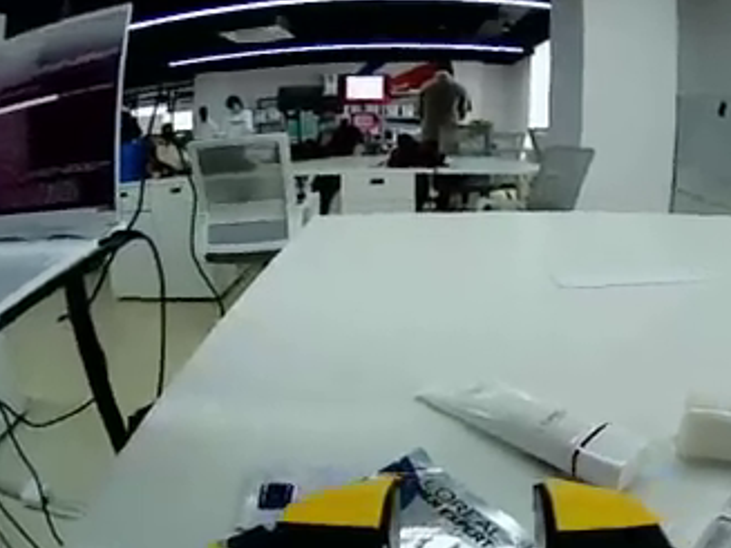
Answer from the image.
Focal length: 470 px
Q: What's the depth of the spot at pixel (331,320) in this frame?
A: 0.553 metres.
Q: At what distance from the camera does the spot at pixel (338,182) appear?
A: 2.654 metres.
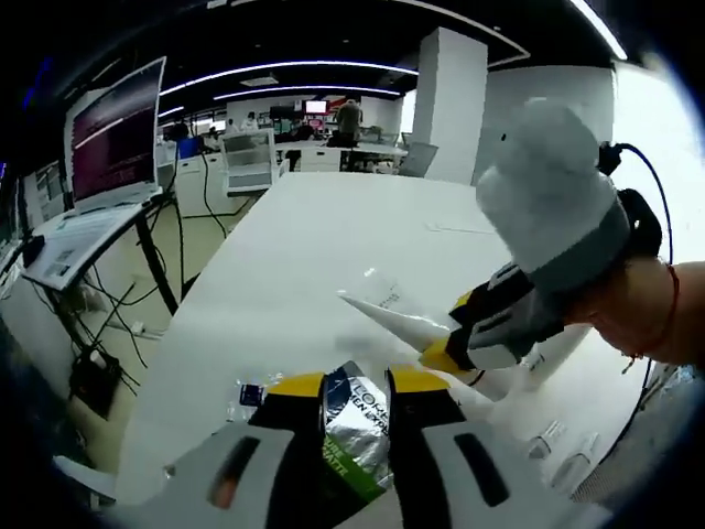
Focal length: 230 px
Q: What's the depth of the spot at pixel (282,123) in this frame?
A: 4.106 metres.
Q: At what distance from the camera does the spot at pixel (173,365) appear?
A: 0.179 metres.
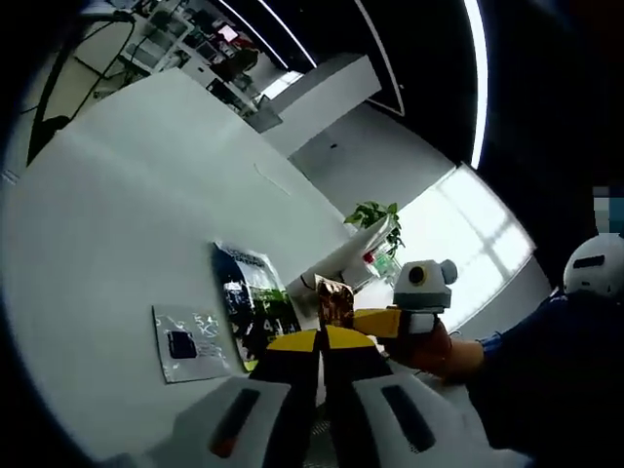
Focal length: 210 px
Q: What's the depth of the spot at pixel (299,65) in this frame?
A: 4.173 metres.
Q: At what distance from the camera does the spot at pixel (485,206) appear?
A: 2.202 metres.
